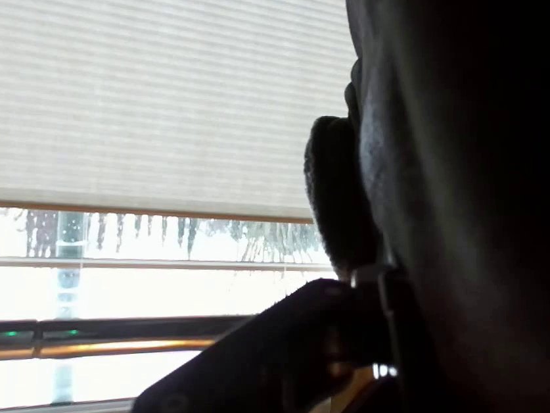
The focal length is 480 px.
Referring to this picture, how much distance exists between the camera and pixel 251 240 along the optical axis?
128.2 cm

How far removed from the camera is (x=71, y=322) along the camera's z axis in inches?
12.27

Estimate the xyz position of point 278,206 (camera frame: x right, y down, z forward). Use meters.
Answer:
(0.010, -0.001, 1.250)

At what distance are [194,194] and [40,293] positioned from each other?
1.307 ft

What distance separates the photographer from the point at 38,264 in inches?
44.19

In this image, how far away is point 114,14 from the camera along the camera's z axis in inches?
42.23

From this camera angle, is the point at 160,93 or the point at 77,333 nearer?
the point at 77,333

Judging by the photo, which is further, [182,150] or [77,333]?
[182,150]

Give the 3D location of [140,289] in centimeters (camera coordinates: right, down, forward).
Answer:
(-32.1, 20.1, 120.7)

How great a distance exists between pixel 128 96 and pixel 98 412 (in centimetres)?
72.5

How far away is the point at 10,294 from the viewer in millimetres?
1116

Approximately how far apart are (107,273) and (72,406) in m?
0.306

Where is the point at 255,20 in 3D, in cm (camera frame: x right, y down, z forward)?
(-4.6, -44.9, 117.1)

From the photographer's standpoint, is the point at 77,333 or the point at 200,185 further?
the point at 200,185

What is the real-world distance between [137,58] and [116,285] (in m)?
0.524

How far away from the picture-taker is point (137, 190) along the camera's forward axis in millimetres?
1133

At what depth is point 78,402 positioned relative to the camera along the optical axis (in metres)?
1.169

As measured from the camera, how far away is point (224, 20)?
1.148 meters

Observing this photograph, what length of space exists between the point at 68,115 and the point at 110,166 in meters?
0.132

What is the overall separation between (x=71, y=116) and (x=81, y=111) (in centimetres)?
2.1

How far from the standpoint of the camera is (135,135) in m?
1.116
